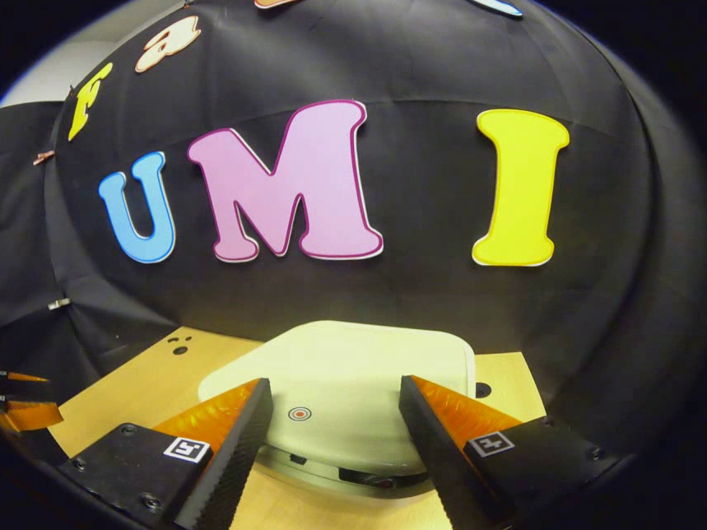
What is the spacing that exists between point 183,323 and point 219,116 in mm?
745

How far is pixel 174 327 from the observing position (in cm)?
80.4

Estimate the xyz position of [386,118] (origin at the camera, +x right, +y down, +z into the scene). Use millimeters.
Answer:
(53, -240, 330)

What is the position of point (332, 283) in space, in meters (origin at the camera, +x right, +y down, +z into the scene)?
(-0.038, 0.039, 0.493)

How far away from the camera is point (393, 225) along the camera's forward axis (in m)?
0.409

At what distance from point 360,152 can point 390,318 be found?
0.347m

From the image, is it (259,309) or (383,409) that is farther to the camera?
(259,309)

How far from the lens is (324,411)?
13.4 centimetres

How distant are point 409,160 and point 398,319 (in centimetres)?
33.2

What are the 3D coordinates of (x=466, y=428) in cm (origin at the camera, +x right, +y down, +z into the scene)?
(4.8, 7.4, 8.1)

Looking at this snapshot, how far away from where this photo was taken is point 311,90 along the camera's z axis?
1.069 ft

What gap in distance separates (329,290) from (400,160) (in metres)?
0.292

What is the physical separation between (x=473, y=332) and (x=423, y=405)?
448mm

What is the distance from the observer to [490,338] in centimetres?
49.1

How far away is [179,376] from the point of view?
54.9cm

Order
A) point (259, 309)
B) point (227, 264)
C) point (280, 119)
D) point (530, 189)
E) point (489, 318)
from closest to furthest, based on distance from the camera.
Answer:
point (530, 189) < point (280, 119) < point (489, 318) < point (227, 264) < point (259, 309)

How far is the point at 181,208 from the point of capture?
47.9 centimetres

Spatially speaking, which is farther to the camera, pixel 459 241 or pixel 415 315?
pixel 415 315

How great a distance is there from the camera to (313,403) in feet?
0.464

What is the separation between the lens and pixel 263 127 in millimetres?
367

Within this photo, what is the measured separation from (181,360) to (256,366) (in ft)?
2.187

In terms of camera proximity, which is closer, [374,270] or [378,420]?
[378,420]

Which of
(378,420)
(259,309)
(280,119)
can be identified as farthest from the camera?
(259,309)
